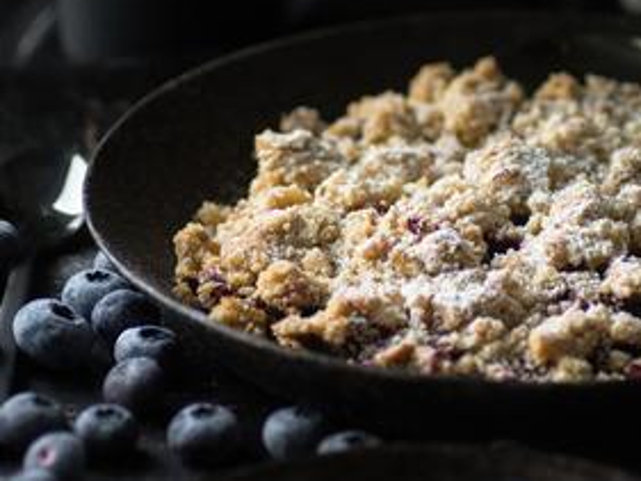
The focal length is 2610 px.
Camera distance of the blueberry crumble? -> About 53.1 cm.
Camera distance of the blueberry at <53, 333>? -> About 51.2 cm.
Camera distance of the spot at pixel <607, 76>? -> About 62.5 cm.
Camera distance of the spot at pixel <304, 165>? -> About 56.0 cm.
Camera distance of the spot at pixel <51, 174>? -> About 59.3 cm.
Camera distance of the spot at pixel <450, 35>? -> About 63.1 cm.
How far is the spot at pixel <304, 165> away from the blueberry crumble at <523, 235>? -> About 5.7 cm.
